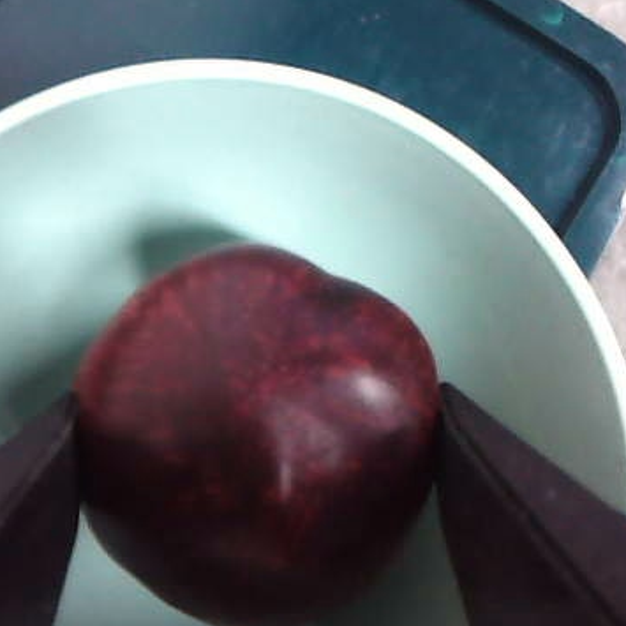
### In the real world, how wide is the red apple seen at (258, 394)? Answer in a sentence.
The red apple seen at (258, 394) is approximately 5.0cm in width.

